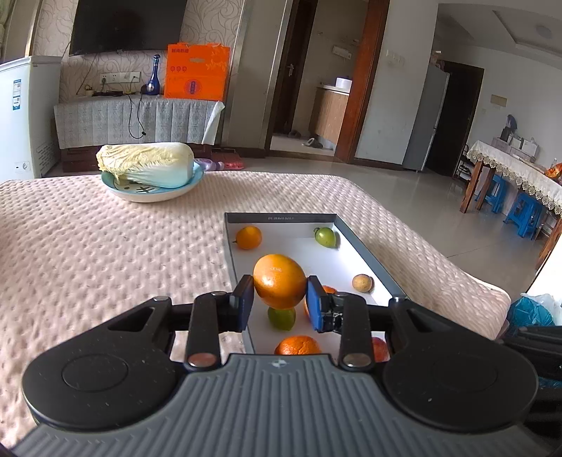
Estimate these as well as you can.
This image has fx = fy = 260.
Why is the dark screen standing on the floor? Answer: The dark screen isn't on the floor; it's up against the wall.
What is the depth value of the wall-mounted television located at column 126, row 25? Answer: 1.28 meters
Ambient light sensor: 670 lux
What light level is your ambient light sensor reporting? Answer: My ambient light sensor reports 670 lux.
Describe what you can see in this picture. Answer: My black gripper holds a round orange fruit above a tray of other fruit on a table with a textured cover, with a cabbage in a bowl behind it and a room with a television and open doorways beyond.
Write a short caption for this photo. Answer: A robot gripper lifts a round orange fruit over a tray in a home.
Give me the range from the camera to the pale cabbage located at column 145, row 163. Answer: 0.41 meters
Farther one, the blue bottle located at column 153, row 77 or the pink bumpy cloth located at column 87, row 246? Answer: the blue bottle
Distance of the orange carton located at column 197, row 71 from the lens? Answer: 1.42 meters
